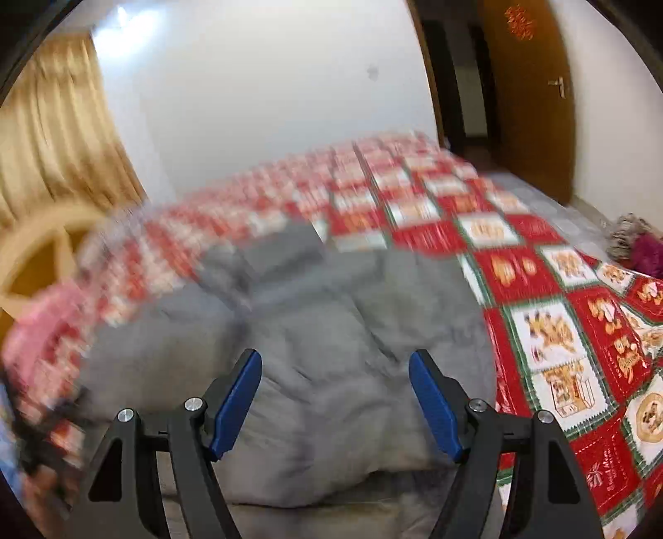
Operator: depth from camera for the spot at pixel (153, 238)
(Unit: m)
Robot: The spot at pixel (153, 238) appears at a camera distance of 0.756 m.
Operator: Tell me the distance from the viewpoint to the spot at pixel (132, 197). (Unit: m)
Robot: Relative to the camera, the spot at pixel (132, 197) sits at a depth of 1.376 m.
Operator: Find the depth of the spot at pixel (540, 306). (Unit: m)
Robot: In camera coordinates, the spot at pixel (540, 306) has a depth of 0.198 m.
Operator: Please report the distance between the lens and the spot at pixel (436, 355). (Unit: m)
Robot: The camera is separated from the spot at pixel (436, 355) by 0.161 m.
